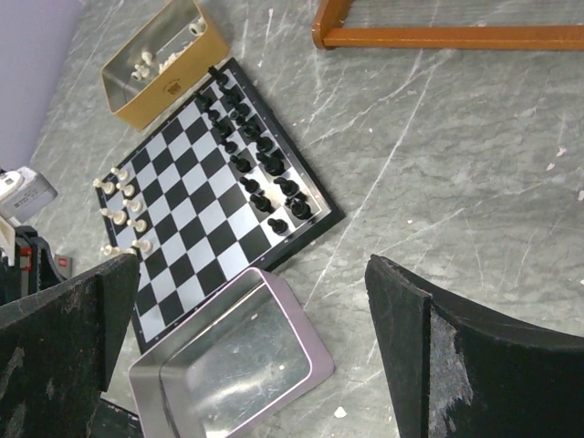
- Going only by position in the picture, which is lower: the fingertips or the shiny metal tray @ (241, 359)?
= the shiny metal tray @ (241, 359)
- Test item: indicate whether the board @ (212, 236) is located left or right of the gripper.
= left
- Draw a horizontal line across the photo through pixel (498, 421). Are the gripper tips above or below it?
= above
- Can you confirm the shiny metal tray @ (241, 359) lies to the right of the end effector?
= no
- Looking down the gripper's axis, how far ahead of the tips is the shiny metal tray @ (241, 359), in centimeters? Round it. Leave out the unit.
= 7
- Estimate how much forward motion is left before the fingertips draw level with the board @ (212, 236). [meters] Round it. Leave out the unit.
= 0.19
